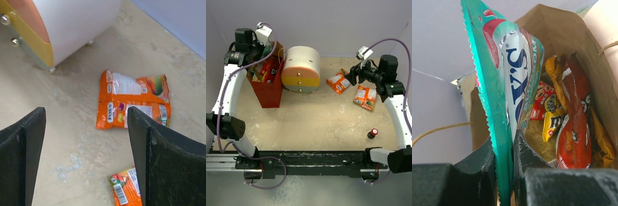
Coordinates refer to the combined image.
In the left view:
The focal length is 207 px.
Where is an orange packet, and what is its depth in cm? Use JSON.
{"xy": [131, 99], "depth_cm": 44.8}
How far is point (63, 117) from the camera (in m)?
0.458
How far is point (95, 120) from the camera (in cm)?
46.2
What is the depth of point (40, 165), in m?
0.418
